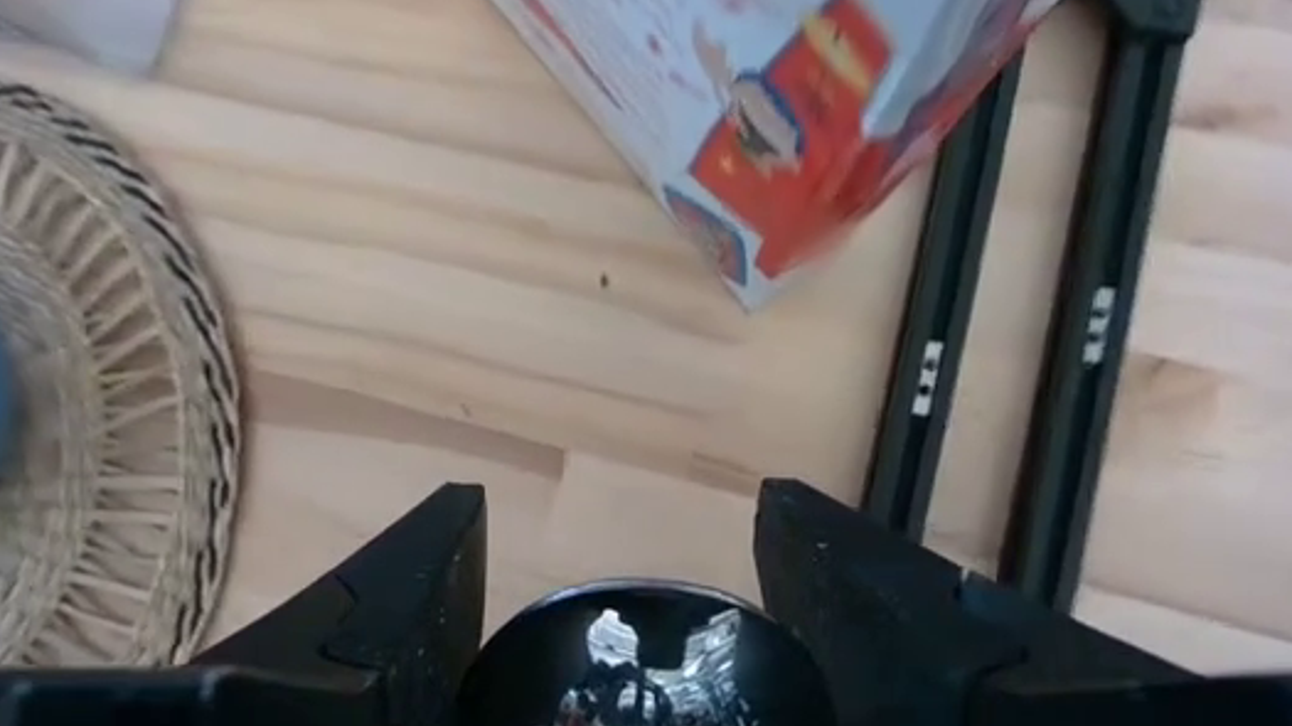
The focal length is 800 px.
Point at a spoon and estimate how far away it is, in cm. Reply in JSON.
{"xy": [643, 692], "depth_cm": 8.2}
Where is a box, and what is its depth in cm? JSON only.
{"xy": [773, 47], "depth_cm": 18.2}
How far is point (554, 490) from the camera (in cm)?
33.3
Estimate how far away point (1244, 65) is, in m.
0.317
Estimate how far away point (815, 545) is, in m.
0.089
